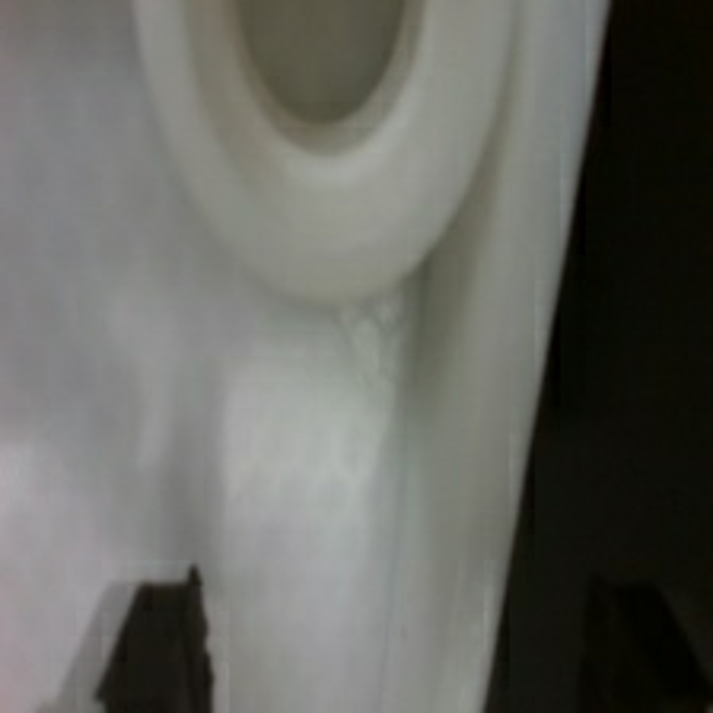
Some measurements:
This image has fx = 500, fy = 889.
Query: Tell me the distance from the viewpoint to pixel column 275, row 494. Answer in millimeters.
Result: around 94 millimeters
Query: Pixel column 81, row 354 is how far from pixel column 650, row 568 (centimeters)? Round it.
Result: around 12 centimeters
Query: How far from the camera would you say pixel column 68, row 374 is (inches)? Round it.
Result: around 3 inches
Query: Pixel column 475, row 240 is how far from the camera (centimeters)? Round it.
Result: around 9 centimeters
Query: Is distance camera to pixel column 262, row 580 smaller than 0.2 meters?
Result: yep
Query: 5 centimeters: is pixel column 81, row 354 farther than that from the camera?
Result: yep
